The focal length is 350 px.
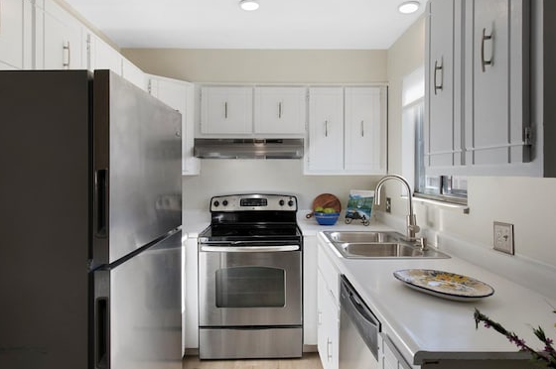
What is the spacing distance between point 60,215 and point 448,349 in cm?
109

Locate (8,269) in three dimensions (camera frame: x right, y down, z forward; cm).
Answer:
(-78, 24, 100)

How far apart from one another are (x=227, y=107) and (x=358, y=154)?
117cm

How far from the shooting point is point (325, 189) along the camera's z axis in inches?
123

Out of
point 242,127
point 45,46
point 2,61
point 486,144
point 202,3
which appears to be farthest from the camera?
point 242,127

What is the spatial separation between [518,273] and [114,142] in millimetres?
1509

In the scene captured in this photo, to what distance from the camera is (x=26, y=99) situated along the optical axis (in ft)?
3.20

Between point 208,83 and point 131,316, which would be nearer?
point 131,316

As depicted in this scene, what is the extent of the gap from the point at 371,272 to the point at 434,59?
0.91 metres

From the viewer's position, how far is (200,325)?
2504 mm

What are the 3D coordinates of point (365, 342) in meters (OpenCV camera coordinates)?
(0.32, 0.58, 1.28)

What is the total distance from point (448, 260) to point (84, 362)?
1554 millimetres

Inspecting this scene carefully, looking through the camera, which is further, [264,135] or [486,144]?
[264,135]

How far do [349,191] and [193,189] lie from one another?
1.40 m

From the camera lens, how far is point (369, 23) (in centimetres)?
245

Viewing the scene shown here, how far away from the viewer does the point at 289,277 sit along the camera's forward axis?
2.49 metres

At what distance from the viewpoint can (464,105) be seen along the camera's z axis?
46.0 inches

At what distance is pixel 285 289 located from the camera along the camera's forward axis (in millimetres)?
2500

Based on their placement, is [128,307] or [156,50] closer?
[128,307]

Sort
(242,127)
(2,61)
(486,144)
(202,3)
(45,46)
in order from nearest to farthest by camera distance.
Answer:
(486,144) < (2,61) < (45,46) < (202,3) < (242,127)

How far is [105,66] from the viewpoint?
2.11 metres

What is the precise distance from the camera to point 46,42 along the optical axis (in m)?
1.57

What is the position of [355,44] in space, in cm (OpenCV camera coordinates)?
(65, -117, 286)
